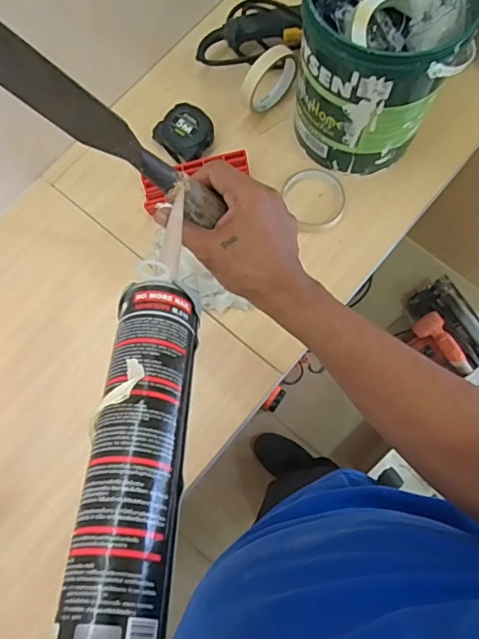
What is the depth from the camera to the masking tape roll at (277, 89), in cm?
66.5
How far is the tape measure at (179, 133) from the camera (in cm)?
66.9
